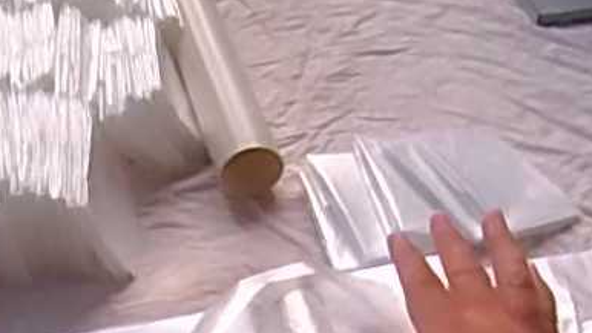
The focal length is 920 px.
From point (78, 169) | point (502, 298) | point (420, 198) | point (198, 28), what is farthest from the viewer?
point (198, 28)

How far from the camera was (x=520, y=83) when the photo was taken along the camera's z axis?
0.65 m

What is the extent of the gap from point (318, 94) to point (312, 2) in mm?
120

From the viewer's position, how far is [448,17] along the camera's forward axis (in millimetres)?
709

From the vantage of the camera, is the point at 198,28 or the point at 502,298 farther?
the point at 198,28

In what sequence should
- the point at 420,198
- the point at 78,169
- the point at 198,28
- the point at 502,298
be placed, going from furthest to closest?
the point at 198,28, the point at 420,198, the point at 78,169, the point at 502,298

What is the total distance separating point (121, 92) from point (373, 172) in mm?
153

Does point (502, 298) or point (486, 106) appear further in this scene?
point (486, 106)

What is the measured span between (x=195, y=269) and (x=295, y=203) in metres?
0.08

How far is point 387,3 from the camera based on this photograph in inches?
28.43

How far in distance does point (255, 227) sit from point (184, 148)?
0.07 meters

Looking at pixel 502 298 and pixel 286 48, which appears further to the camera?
pixel 286 48

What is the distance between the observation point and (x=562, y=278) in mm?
508

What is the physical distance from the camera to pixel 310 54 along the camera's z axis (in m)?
0.66

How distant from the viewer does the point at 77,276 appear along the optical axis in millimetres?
489

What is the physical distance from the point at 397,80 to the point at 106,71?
211 millimetres

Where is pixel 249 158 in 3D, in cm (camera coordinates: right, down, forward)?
(-2.7, -0.4, 53.0)

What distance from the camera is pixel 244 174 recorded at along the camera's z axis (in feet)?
1.74

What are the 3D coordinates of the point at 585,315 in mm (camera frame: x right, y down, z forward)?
(147, 76, 488)

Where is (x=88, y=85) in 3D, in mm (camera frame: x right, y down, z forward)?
(-122, -48, 529)

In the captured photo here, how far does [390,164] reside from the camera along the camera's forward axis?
1.796ft

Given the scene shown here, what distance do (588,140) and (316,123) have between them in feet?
0.56

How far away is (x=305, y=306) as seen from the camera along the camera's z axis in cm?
44.2
